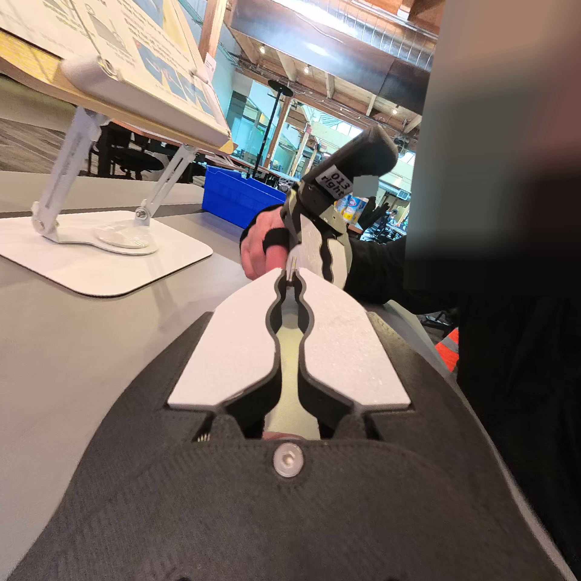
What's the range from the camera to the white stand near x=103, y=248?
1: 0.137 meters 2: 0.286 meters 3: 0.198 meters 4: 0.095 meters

2

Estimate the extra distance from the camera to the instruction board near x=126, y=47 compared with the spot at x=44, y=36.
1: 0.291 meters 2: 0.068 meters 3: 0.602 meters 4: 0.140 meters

2

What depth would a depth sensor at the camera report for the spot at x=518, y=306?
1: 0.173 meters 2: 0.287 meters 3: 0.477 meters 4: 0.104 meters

2

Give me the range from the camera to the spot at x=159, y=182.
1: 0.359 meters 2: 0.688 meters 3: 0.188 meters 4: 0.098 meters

1

